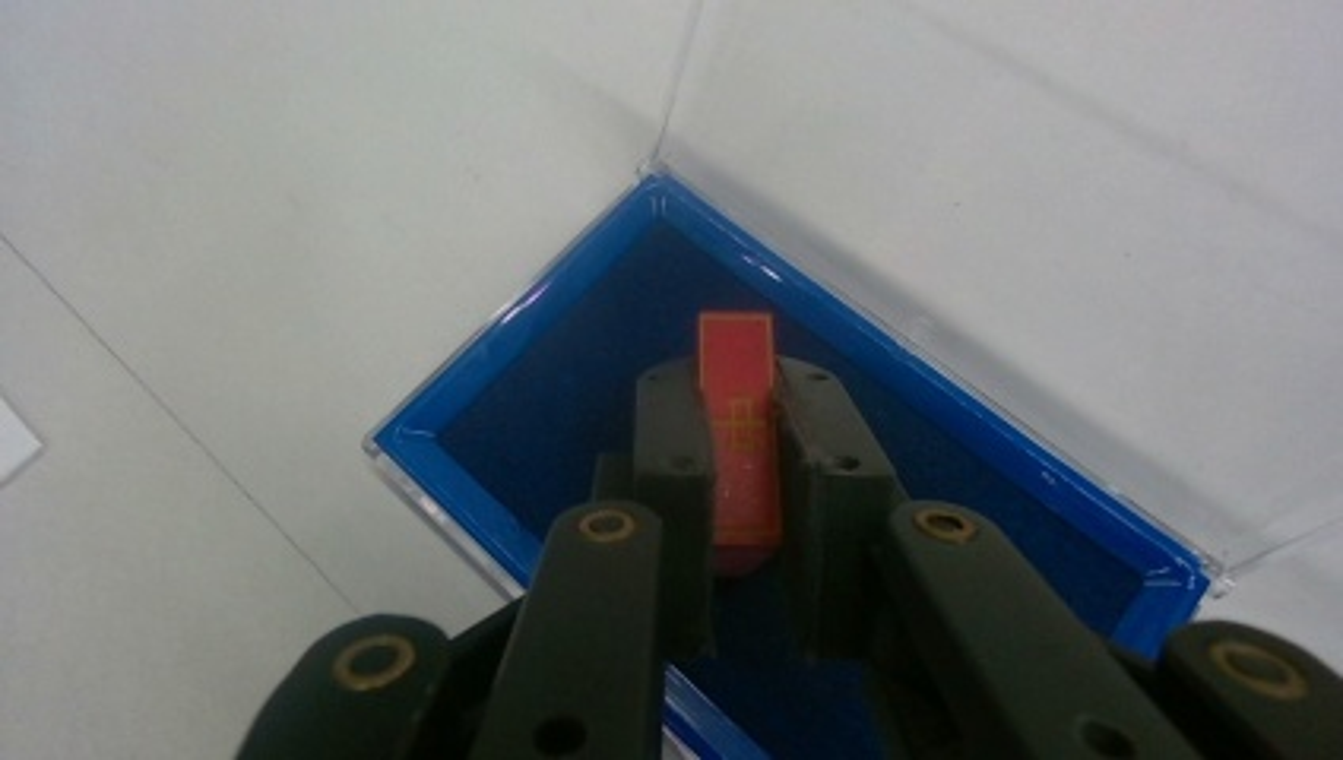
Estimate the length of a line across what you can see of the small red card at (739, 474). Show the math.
Actual span ~ 3.7 cm
Endpoints: (734, 310), (743, 567)
Apparent span = sqrt((743 - 734)**2 + (567 - 310)**2) = 257 px
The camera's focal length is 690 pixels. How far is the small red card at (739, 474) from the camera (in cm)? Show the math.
Depth = focal length * actual span / apparent span = 690 * 3.7 / 257 = 9.9 cm
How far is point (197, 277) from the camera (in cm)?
16.3
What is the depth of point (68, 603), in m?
0.14
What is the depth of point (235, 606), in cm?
13.6
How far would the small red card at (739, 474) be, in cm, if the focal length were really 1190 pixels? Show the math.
Depth = focal length * actual span / apparent span = 1190 * 3.7 / 257 = 17.1 cm
